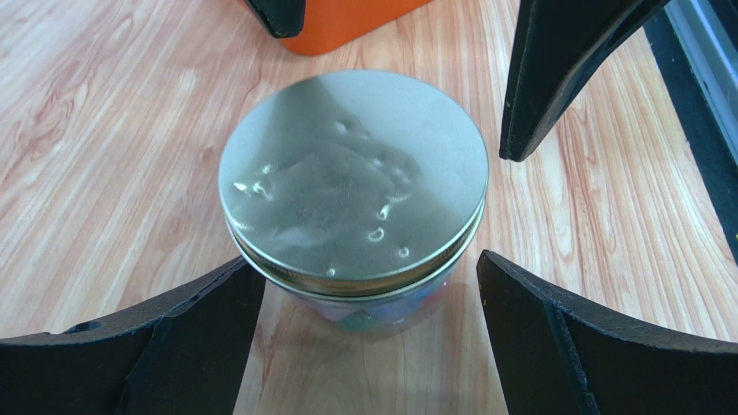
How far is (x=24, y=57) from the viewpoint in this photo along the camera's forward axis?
25.2 cm

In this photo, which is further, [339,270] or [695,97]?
[695,97]

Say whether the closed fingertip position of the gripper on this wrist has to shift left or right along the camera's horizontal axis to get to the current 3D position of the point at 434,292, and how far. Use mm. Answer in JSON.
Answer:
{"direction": "right", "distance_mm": 27}

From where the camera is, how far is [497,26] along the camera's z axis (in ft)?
0.84

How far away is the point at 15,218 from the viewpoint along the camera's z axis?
189mm

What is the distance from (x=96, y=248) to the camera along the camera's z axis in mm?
179

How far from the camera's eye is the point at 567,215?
0.18 meters

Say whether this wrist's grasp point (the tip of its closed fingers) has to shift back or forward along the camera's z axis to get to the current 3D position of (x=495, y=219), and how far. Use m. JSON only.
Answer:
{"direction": "forward", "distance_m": 0.031}

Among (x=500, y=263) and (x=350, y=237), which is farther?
(x=500, y=263)

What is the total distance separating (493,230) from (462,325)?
0.160ft

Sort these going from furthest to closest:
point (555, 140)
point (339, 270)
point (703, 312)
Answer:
point (555, 140)
point (703, 312)
point (339, 270)

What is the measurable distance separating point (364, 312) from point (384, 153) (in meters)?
0.05

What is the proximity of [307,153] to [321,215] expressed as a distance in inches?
0.84

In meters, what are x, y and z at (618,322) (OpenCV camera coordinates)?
(0.052, 0.024, 0.079)

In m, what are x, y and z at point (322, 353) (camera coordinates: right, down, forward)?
(-0.021, 0.058, 0.152)

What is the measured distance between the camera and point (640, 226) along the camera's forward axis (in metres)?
0.18

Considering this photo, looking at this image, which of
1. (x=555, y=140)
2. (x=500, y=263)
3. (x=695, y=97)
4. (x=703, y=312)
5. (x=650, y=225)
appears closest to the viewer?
(x=500, y=263)

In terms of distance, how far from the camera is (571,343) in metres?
0.08

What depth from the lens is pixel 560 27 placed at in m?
0.06

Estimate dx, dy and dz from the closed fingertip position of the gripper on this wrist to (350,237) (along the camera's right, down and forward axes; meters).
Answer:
(-0.005, -0.012, -0.052)

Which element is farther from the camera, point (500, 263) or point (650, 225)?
point (650, 225)

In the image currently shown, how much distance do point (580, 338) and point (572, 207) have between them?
0.12 metres

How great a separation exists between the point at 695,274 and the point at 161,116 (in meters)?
0.29

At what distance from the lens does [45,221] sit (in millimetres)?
188

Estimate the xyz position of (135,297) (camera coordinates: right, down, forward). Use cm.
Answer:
(-10.7, 3.9, 16.6)

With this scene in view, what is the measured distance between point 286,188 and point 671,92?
0.874 ft

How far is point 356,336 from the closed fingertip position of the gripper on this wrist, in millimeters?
34
